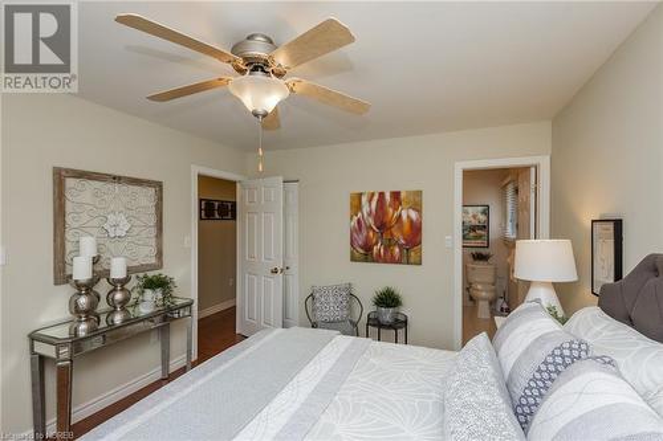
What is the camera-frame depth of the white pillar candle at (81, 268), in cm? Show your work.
Opposite edges: (82, 255), (82, 281)
True size across the view ≈ 17.0 cm
Apparent size = 281 - 255 = 26 px
Focal length ≈ 320 px
Distance = focal length × true size / apparent size = 320 × 17.0 / 26 = 209.2 cm
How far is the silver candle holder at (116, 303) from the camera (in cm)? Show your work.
Opposite edges: (117, 278), (117, 324)
True size across the view ≈ 35.7 cm
Apparent size = 324 - 278 = 46 px
Distance = focal length × true size / apparent size = 320 × 35.7 / 46 = 248.3 cm
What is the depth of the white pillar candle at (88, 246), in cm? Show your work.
Opposite edges: (88, 235), (88, 257)
True size across the view ≈ 15.8 cm
Apparent size = 257 - 235 = 22 px
Distance = focal length × true size / apparent size = 320 × 15.8 / 22 = 229.8 cm
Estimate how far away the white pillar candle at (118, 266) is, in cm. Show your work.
Opposite edges: (118, 256), (118, 279)
True size across the view ≈ 16.6 cm
Apparent size = 279 - 256 = 23 px
Distance = focal length × true size / apparent size = 320 × 16.6 / 23 = 231.0 cm
